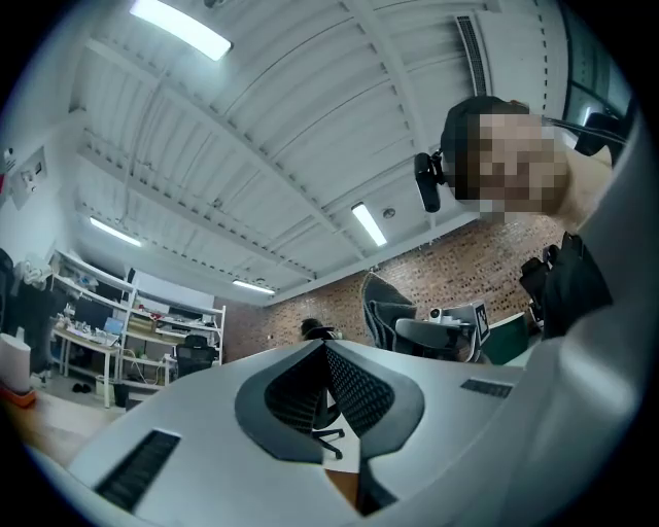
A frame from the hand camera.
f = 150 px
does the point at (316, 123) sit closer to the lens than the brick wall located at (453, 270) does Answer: Yep.
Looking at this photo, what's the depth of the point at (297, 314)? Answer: Approximately 435 cm.
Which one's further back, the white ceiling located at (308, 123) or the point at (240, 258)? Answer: The point at (240, 258).
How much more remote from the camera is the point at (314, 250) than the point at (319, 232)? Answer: Approximately 51 cm.
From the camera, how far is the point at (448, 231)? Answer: Approximately 291 cm.
